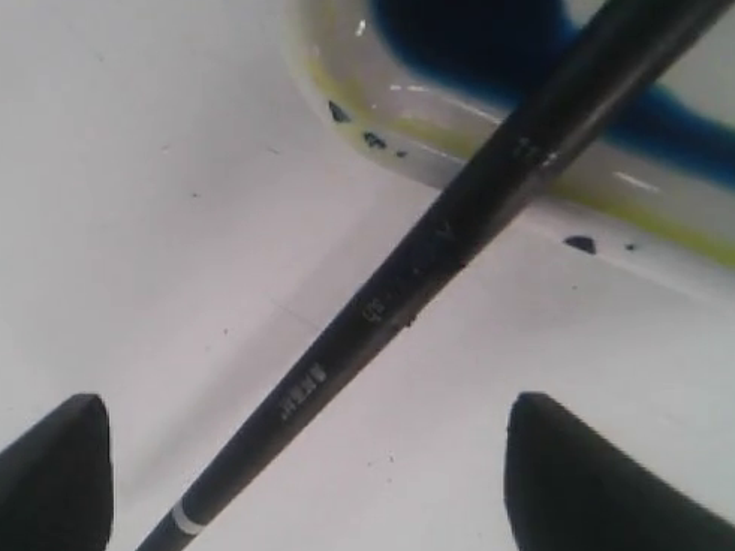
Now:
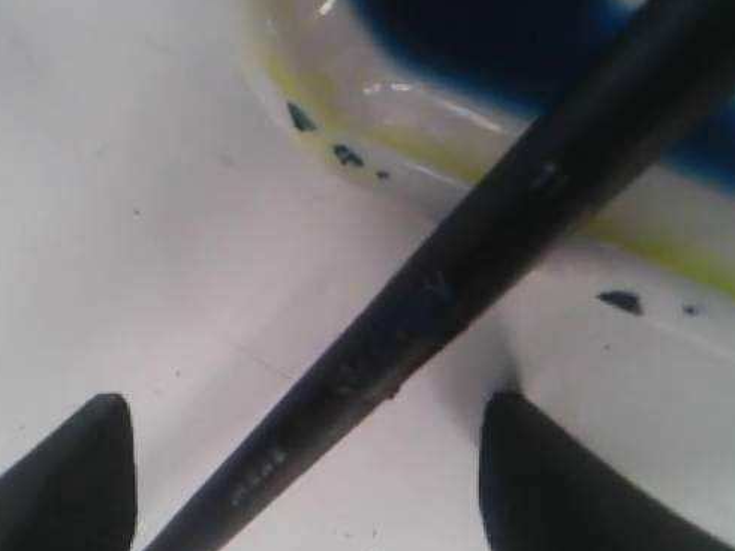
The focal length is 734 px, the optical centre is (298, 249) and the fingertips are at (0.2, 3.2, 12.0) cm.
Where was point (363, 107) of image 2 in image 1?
[386, 103]
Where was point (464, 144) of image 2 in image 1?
[462, 129]
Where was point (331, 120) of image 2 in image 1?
[362, 114]
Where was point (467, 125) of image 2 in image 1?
[465, 114]
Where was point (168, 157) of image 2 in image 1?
[221, 149]
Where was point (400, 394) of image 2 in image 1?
[416, 322]
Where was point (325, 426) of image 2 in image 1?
[358, 348]
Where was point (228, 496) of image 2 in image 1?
[279, 412]
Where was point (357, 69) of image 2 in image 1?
[382, 75]
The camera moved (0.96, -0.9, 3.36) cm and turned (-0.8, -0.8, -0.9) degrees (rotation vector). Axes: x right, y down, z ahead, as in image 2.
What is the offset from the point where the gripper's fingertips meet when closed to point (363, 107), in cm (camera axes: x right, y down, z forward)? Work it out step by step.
Match in image 1: (386, 103)
Lens distortion: small
Without the rotation = (386, 103) rotated by (0.8, 0.8, 0.9) degrees = (399, 94)
Disparity in x = 399 - 363 = 36 px
Pixels from centre = 399 - 298 = 101 px
Depth = (focal length · move right - pixels from centre · move ahead) / disparity = (734 · 0.96 - 101 · 3.36) / 36 = (704.64 - 339.36) / 36 = 365.28 / 36 = 10.1 cm
Right of the camera = (x - centre x) · depth / focal length = (363 - 298) · 10.1 / 734 = 0.9 cm
Down from the camera = (y - centre y) · depth / focal length = (107 - 249) · 10.1 / 734 = -2.0 cm
From the fingertips = (right, down, depth) - fingertips = (0.9, -2.0, 10.1) - (0.2, 3.2, 12.0) = (0.7, -5.2, -1.9) cm
Between the fingers? no
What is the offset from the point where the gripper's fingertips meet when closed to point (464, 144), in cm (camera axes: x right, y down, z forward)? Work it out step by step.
Match in image 1: (462, 129)
Lens distortion: small
Without the rotation = (462, 129) rotated by (0.8, 0.8, 0.9) degrees = (475, 121)
Disparity in y = 121 - 144 = -23 px
Pixels from centre = 121 - 249 = -128 px
Depth = (focal length · move down - pixels from centre · move ahead) / disparity = (734 · (-0.9) - (-128) · 3.36) / (-23) = (-660.6 - (-430.08)) / (-23) = -230.52 / (-23) = 10.0 cm
Right of the camera = (x - centre x) · depth / focal length = (464 - 298) · 10.0 / 734 = 2.3 cm
Down from the camera = (y - centre y) · depth / focal length = (144 - 249) · 10.0 / 734 = -1.4 cm
From the fingertips = (right, down, depth) - fingertips = (2.3, -1.4, 10.0) - (0.2, 3.2, 12.0) = (2.1, -4.6, -2.0) cm
Between the fingers? no
